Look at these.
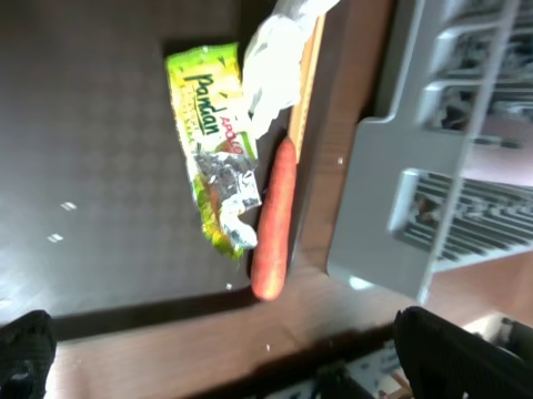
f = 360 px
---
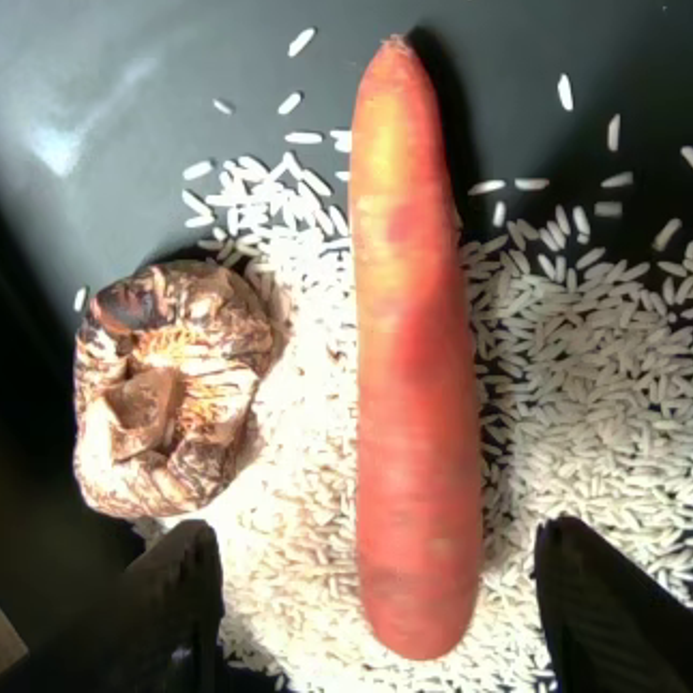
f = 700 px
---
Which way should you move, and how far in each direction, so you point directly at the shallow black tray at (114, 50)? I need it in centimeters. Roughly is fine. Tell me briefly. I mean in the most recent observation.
Correction is 5 cm left and 6 cm up.
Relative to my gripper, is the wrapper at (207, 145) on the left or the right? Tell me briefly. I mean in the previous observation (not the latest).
Left!
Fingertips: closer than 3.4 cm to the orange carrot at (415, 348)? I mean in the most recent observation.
no
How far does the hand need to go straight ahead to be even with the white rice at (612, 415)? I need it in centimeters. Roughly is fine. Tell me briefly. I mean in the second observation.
Roughly 6 cm.
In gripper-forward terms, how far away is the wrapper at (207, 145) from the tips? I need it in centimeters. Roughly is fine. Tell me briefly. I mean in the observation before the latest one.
That'd be 17 cm.
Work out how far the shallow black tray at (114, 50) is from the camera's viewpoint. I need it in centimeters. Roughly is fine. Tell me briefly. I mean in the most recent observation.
About 14 cm from the camera.
